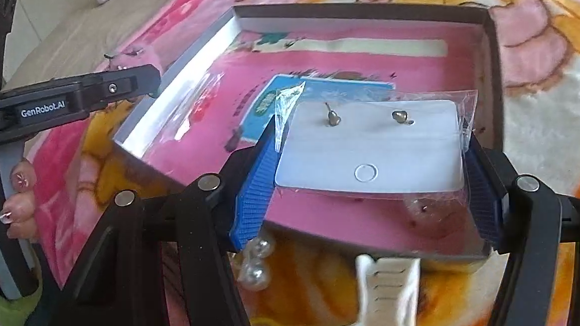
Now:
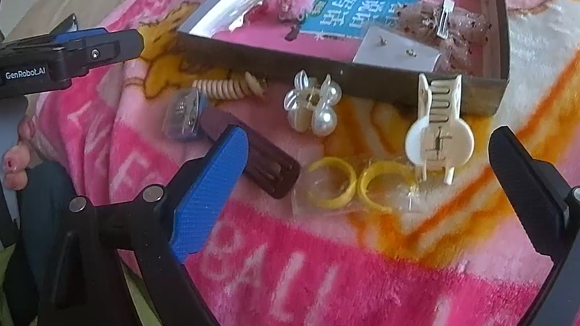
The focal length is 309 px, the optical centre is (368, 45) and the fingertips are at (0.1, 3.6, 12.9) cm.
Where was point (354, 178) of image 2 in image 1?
out of view
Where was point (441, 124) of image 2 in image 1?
[383, 325]
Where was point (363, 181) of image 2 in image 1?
out of view
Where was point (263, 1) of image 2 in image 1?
[209, 93]
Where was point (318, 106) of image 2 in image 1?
[247, 260]
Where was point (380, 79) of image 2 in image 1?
[317, 241]
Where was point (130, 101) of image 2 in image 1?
[83, 208]
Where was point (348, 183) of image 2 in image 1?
out of view
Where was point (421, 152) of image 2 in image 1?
out of view
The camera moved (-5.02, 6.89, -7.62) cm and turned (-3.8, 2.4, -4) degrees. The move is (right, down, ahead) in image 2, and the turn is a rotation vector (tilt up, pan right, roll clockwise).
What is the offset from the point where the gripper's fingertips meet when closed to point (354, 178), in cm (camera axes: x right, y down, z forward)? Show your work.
Match in image 1: out of view, so can't triangulate
Depth by eye ~ 18.7 cm
Right of the camera ~ -0.9 cm
Down from the camera ~ 8.7 cm
Offset = (right, down, depth) - fingertips = (-0.9, 8.7, 18.7) - (0.1, 3.6, 12.9) = (-1.0, 5.1, 5.8) cm
If I closed now, would that point be between the fingertips? no
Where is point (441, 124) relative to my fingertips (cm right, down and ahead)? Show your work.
Match in image 1: (383, 325)
Lens distortion: too large to triangulate
Depth by eye ~ 17.2 cm
Right of the camera ~ 4.2 cm
Down from the camera ~ 4.6 cm
Offset = (right, down, depth) - fingertips = (4.2, 4.6, 17.2) - (0.1, 3.6, 12.9) = (4.1, 1.0, 4.3) cm
If I closed now, would that point be between the fingertips? no
